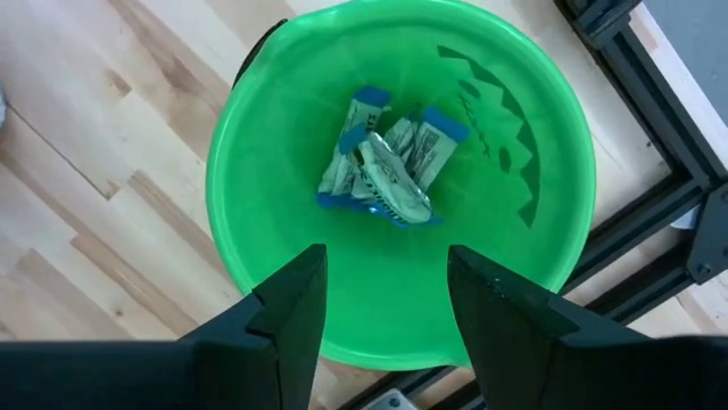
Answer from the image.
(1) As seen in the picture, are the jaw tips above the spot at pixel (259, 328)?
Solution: yes
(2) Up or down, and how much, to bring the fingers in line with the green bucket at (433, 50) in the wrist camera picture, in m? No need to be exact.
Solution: up by 0.06
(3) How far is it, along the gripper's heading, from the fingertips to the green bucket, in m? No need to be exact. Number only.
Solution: 0.09
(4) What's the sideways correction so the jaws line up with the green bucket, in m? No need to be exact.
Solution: right by 0.02
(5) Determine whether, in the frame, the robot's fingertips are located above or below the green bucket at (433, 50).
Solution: below
